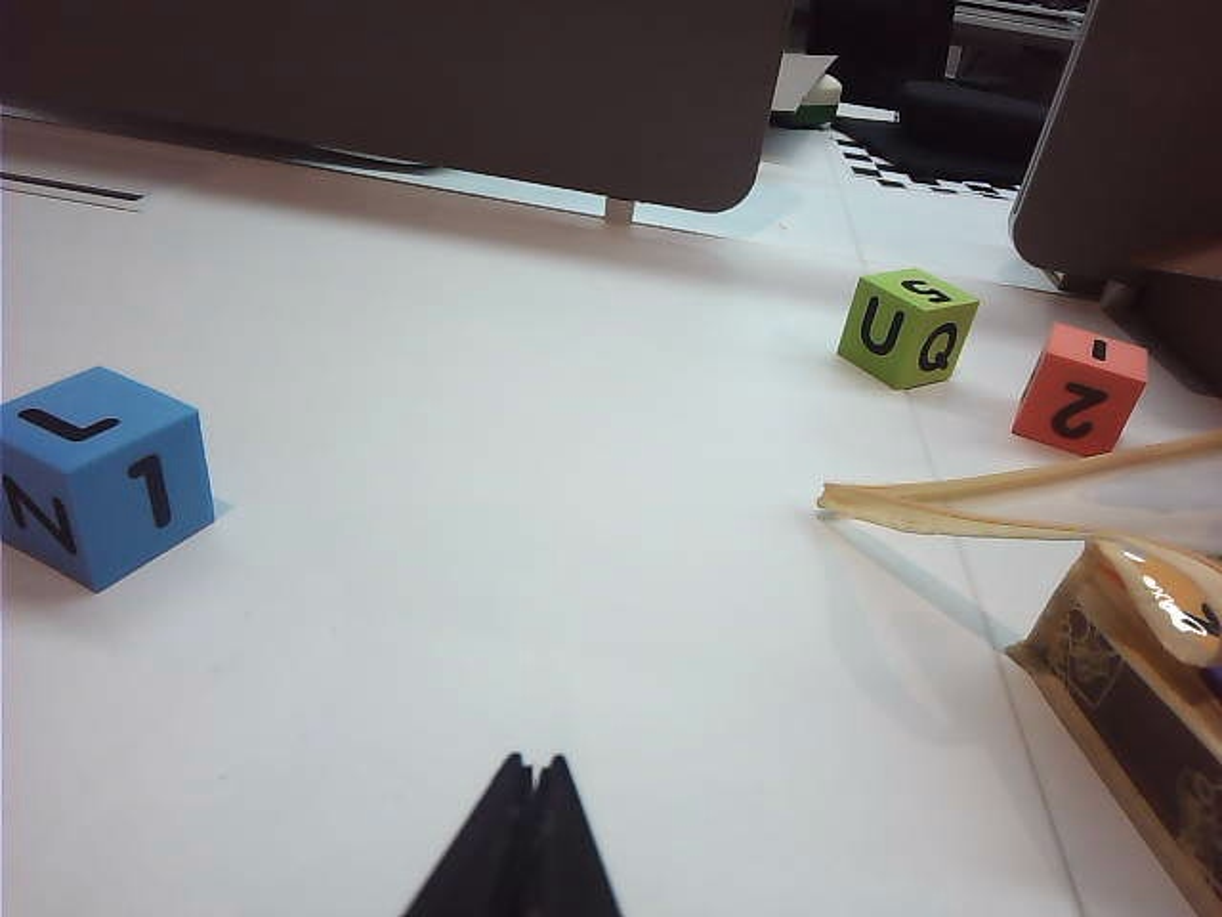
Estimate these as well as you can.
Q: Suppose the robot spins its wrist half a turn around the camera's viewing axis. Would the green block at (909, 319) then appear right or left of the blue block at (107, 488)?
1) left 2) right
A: 1)
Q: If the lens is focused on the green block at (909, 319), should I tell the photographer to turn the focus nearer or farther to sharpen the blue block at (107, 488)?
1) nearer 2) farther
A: 1)
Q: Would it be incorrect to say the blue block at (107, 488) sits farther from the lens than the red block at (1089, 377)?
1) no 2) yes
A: 2)
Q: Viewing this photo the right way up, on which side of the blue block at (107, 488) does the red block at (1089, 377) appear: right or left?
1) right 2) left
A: 1)
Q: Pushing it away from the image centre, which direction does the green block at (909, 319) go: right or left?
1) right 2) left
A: 1)
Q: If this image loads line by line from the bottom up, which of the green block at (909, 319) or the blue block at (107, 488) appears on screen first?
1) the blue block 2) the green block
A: 1)
